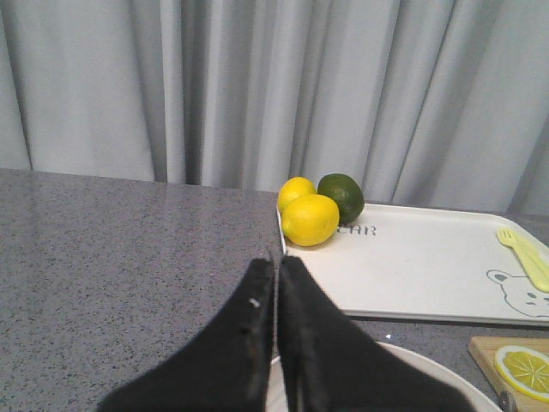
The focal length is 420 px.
Question: From where this photo was taken, how far away is pixel <51, 135>? Report lengths in cm. Answer in JSON.
Answer: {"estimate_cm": 66.7}

Question: how far between pixel <191, 320> and pixel <92, 286>
Report lengths in cm. Answer in JSON.
Answer: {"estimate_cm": 11.4}

Question: For the log: distance between pixel <527, 318> and pixel <240, 310>? Report lengths in cm. Answer in JSON.
Answer: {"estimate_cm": 45.9}

Question: Find the depth of pixel <240, 310>. Report lengths in cm. Answer in JSON.
Answer: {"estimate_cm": 8.9}

Question: Depth ordering question: pixel <283, 95> in front of pixel <527, 318> relative to the camera? Answer in JSON.
Answer: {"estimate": false}

Question: Pixel <191, 320> vs pixel <166, 257>: is the first one nearer the camera? Answer in JSON.
Answer: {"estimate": true}

Question: In this picture, how far from the camera is pixel <92, 286>? Report lengths in cm. Answer in JSON.
Answer: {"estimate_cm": 42.8}

Question: Estimate the true distance between pixel <166, 257> and pixel <51, 135>. Report lengths in cm. Answer in JSON.
Answer: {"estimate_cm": 32.9}

